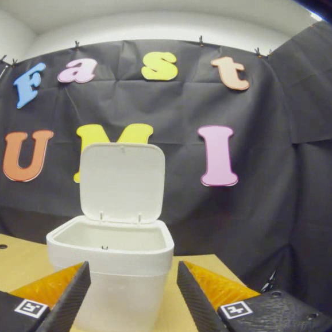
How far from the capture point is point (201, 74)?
0.872 meters

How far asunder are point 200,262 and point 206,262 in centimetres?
2.6

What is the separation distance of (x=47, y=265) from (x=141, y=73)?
3.677 feet

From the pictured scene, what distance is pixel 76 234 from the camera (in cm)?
34.1

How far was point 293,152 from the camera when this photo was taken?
0.778 m

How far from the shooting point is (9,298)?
0.041 m

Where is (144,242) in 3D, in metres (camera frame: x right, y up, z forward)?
(-0.046, -0.201, 0.391)

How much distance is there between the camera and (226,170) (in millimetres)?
775

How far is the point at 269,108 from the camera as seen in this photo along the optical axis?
815 mm

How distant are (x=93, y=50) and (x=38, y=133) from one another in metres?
0.713

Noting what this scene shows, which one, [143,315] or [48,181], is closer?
[143,315]

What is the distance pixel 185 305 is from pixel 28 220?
82.8cm

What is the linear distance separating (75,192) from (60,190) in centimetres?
7.7

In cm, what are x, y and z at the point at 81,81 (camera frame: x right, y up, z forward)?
(-43.7, 55.0, 84.3)

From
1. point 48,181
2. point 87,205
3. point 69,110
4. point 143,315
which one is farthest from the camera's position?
point 69,110

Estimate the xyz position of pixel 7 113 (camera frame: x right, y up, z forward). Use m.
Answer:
(-0.936, 0.411, 0.768)

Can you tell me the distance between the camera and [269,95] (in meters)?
0.819

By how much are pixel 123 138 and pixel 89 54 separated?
0.742 metres

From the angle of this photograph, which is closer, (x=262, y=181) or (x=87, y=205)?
(x=87, y=205)

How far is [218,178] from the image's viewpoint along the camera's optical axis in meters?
0.772

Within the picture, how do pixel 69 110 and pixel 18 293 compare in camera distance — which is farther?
pixel 69 110

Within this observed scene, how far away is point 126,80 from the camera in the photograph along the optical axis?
0.872m

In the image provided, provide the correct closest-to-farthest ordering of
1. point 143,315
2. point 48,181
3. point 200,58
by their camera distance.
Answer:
point 143,315
point 48,181
point 200,58
